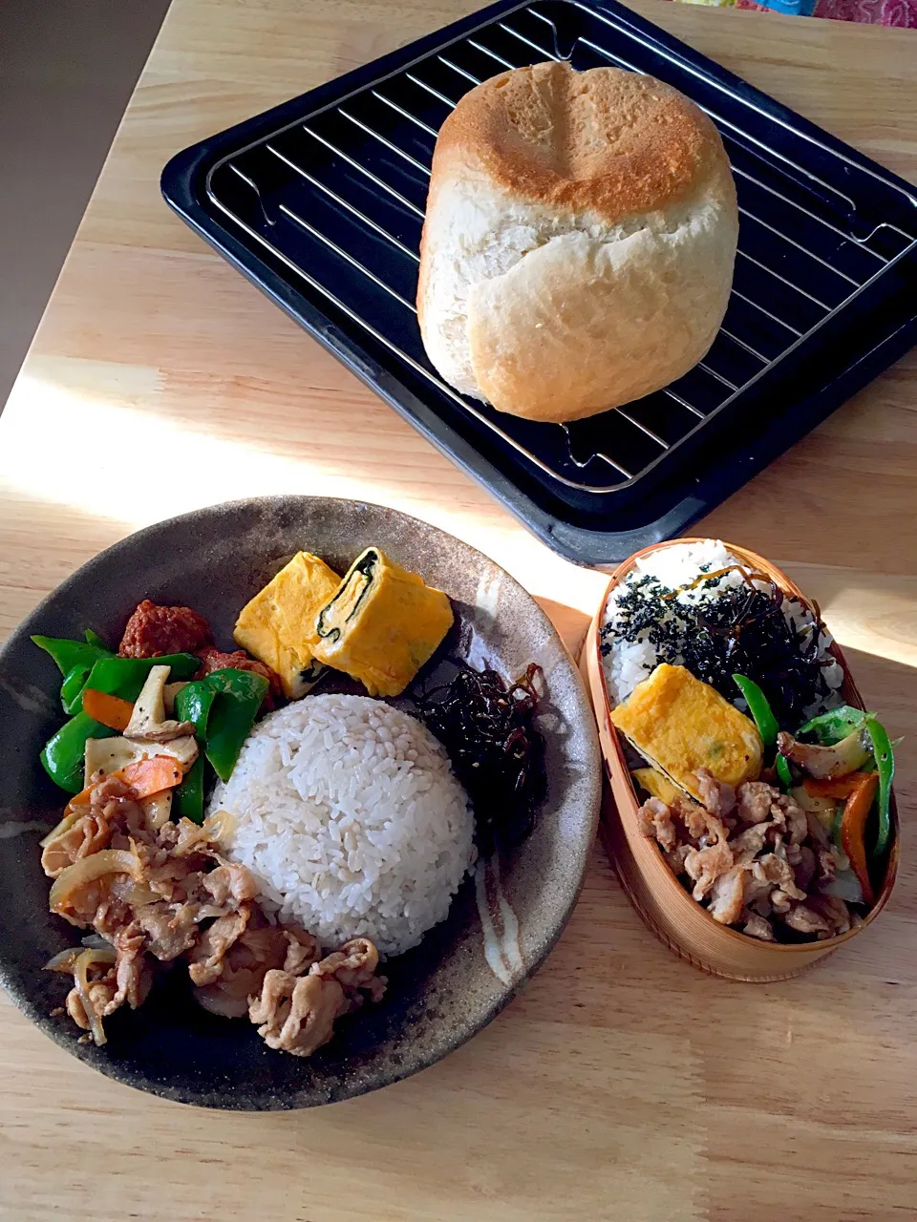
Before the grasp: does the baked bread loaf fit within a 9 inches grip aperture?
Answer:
yes
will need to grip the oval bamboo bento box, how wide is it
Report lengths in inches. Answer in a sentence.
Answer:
It's about 4.5 inches across.
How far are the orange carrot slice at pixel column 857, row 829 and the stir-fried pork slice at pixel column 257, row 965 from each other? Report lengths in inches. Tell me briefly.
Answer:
Close to 9.5 inches.
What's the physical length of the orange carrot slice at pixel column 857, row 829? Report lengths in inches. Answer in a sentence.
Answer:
It's 2.0 inches long.
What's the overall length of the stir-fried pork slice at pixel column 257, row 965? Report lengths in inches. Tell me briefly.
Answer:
close to 2.0 inches
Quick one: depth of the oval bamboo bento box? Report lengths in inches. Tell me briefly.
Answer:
About 21.8 inches from the camera.
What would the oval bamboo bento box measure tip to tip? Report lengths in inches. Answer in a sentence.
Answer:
I'd guess 6.8 inches.
